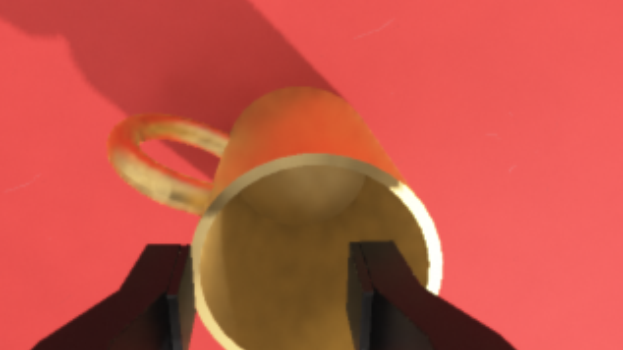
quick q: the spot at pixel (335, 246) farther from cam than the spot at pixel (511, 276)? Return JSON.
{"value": false}
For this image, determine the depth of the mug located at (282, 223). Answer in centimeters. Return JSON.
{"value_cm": 23.8}
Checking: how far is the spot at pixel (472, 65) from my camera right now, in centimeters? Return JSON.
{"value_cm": 22.5}
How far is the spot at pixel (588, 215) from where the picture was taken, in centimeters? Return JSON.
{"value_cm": 25.1}
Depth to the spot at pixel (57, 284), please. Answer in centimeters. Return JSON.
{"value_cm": 24.6}
